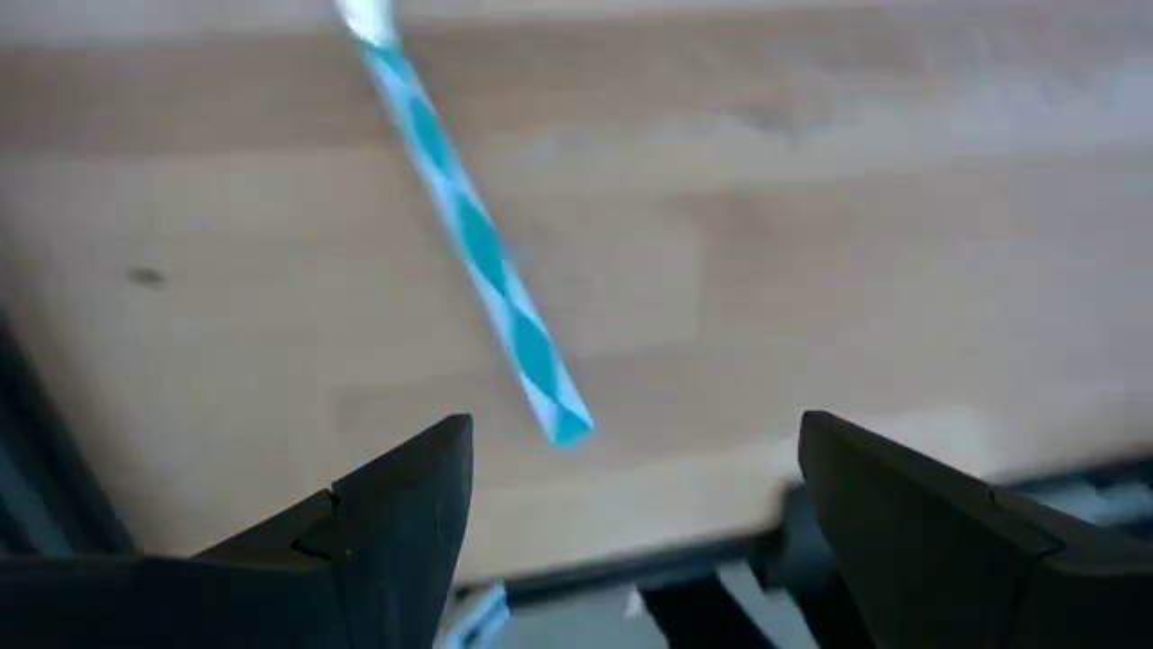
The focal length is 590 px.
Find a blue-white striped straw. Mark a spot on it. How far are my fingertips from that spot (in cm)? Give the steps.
Where the fingertips would meet: pixel (635, 432), depth ≈ 11.0 cm
Blue-white striped straw: pixel (472, 235), depth ≈ 15.6 cm
Ahead = object depth − fingertip depth = 15.6 − 11.0 = 4.6 cm
Right of the fingertips ≈ -3.9 cm
Down from the fingertips ≈ -4.5 cm
Straight-line distance = √(ahead² + right² + down²) = √(4.6² + (-3.9)² + (-4.5)²) = 7.5 cm
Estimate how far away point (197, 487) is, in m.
0.184
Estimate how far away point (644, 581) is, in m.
0.245
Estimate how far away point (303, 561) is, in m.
0.057
